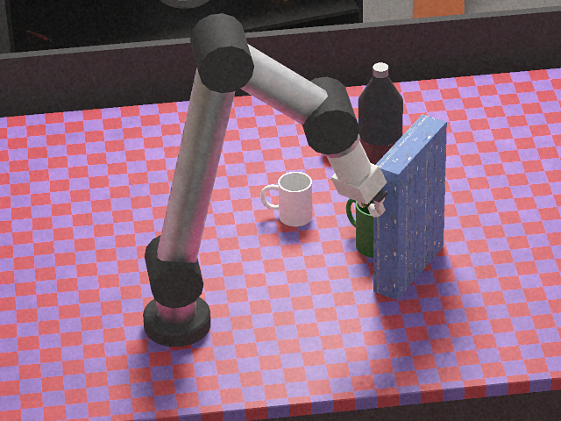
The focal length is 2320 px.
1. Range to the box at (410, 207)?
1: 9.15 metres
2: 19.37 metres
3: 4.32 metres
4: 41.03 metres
3
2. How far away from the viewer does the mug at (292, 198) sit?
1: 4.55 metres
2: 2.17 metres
1
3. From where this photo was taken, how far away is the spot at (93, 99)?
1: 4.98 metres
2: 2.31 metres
1
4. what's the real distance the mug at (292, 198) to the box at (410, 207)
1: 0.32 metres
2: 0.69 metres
1
